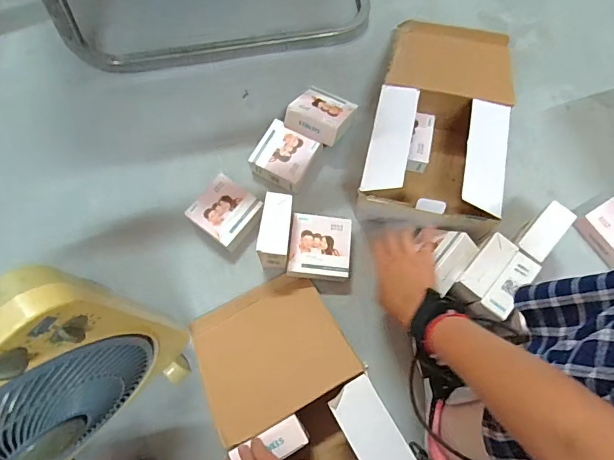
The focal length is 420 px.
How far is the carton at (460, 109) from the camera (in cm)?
70.4
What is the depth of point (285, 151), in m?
0.711
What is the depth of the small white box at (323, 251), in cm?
67.2
